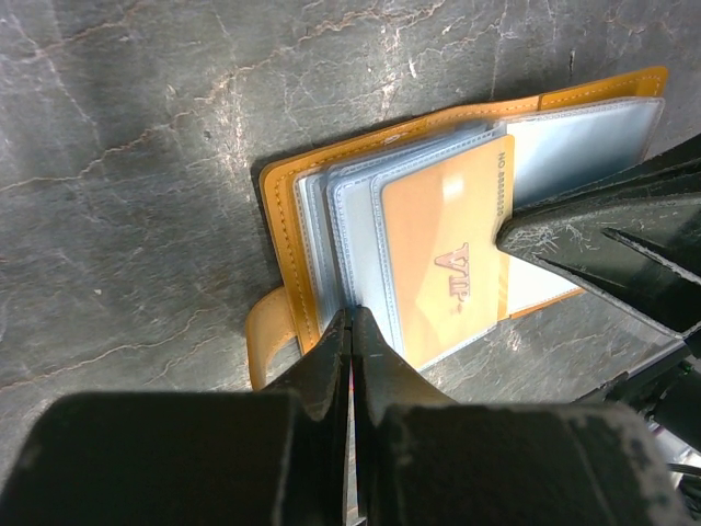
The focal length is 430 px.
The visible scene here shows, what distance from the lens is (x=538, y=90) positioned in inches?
6.41

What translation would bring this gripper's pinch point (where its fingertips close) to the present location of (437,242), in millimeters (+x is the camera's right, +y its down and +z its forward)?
(31, -27, 3)

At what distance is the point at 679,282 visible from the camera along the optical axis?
16.2 cm

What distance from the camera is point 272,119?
11.6cm

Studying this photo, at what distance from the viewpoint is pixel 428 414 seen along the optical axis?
33mm

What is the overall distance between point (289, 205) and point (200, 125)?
3.3cm

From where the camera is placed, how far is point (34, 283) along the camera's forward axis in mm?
103

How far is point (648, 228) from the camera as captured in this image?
15.1 centimetres

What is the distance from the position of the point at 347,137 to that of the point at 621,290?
0.123 meters

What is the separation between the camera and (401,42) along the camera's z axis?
0.411 ft

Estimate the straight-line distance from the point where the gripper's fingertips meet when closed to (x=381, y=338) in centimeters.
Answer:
3.5

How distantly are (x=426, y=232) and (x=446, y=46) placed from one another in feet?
0.194

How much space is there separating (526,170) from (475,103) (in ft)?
0.103

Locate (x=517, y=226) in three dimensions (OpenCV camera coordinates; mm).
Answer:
(60, -14, 159)

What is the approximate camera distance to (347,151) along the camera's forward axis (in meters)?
0.130

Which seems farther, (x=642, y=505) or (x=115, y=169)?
(x=115, y=169)

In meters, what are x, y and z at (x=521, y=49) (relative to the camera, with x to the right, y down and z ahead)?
(0.058, -0.076, 0.150)

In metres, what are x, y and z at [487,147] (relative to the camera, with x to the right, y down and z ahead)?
(0.044, -0.039, 0.143)

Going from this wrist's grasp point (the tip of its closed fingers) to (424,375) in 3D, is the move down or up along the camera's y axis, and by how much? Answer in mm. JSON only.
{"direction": "down", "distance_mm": 34}

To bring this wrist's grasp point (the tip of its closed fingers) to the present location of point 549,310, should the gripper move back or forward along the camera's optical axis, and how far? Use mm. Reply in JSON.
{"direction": "forward", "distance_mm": 96}

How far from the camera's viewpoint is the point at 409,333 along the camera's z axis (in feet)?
0.544

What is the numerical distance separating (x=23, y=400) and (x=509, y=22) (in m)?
0.186

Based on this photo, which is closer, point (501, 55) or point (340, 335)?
point (340, 335)

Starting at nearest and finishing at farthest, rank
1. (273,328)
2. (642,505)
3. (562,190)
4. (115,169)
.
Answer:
(642,505), (115,169), (273,328), (562,190)

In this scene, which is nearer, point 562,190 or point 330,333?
point 330,333

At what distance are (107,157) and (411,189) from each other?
84 millimetres

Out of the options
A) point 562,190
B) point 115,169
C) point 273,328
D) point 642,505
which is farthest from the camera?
point 562,190
